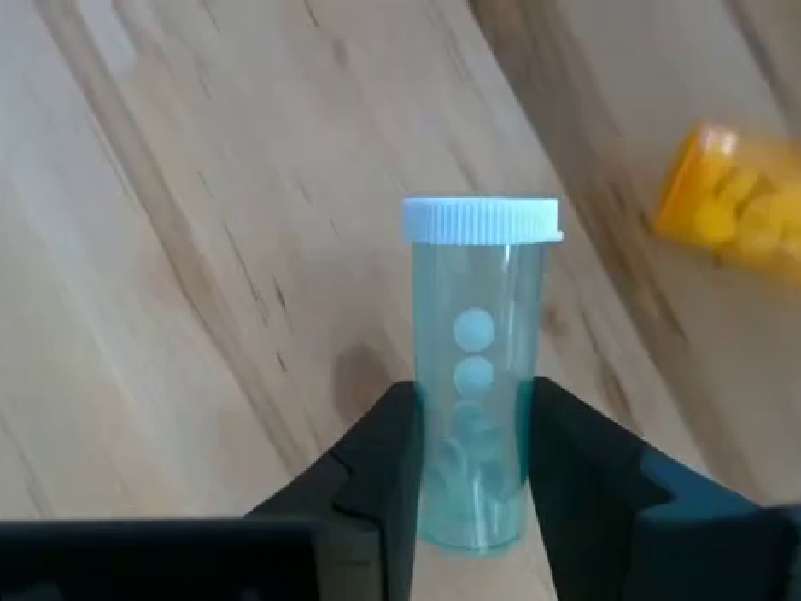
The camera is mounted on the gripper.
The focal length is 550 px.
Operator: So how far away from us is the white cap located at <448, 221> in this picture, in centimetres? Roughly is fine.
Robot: 9 centimetres
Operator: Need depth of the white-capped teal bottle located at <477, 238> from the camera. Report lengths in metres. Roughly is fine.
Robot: 0.09 metres
